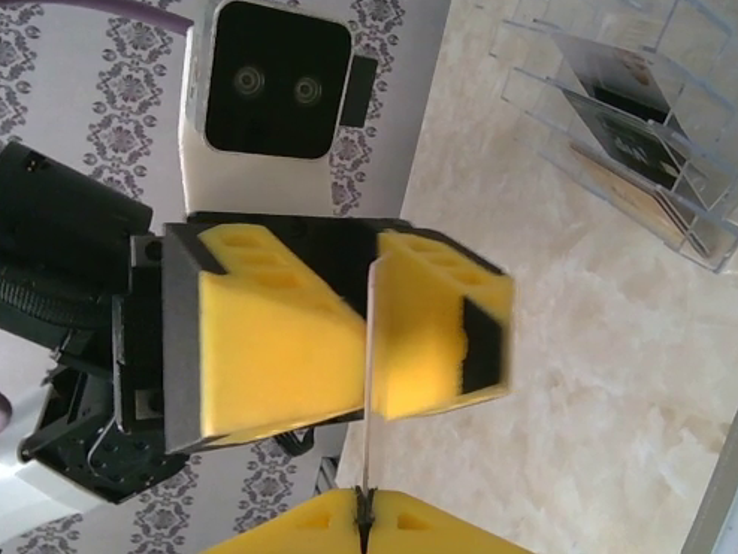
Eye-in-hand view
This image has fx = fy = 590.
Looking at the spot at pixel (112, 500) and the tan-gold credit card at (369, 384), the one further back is the spot at pixel (112, 500).
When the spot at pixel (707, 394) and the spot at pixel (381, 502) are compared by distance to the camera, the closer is the spot at pixel (381, 502).
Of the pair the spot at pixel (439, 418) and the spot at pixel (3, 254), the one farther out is the spot at pixel (439, 418).
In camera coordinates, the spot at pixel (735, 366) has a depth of 0.275 m.
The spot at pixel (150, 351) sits 0.169 m from the camera.
